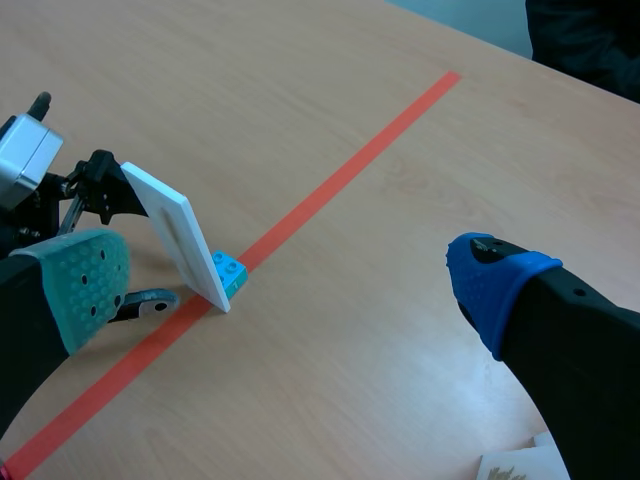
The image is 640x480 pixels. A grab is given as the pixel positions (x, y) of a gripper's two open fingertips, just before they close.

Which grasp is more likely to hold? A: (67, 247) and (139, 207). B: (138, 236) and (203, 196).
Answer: B

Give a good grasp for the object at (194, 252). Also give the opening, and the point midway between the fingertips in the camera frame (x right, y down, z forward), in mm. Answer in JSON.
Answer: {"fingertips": [[145, 229], [191, 199]], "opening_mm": 35, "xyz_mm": [-103, -16, 256]}

